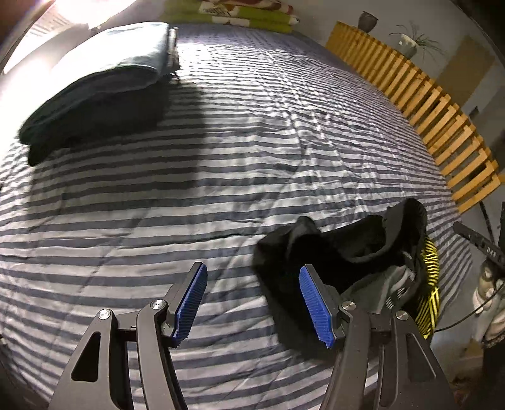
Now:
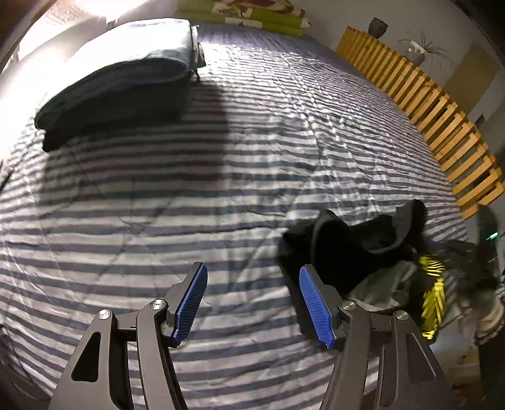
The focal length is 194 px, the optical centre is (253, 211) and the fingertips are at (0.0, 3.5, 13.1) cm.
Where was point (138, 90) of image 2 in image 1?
[113, 99]
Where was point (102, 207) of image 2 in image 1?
[83, 220]
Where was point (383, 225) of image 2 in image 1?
[370, 228]
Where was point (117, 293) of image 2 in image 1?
[100, 304]
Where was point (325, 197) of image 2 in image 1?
[306, 200]
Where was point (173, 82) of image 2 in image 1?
[146, 88]
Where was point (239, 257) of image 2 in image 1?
[213, 267]
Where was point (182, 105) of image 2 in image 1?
[159, 110]
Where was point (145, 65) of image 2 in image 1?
[117, 74]
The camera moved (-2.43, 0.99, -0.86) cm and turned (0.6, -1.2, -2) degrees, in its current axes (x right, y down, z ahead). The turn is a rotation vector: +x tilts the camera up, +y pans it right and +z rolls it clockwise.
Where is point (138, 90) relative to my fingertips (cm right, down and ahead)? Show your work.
Match in image 1: (113, 99)
Lens distortion: too large to triangulate
Depth by eye ≈ 19.2 cm
Right of the camera ≈ -15.8 cm
Down from the camera ≈ -16.7 cm
From the fingertips = (right, down, depth) - fingertips = (-15.8, -16.7, 19.2) - (0.0, 3.5, 13.1) = (-15.8, -20.2, 6.1) cm
Is that point where the fingertips would close? no
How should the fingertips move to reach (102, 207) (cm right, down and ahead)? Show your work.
Match in image 1: (83, 220)
Lens distortion: too large to triangulate
Depth by eye ≈ 18.4 cm
Right of the camera ≈ -18.4 cm
Down from the camera ≈ -0.5 cm
From the fingertips = (right, down, depth) - fingertips = (-18.4, -0.5, 18.4) - (0.0, 3.5, 13.1) = (-18.4, -4.0, 5.3) cm
Is that point where the fingertips would close? no
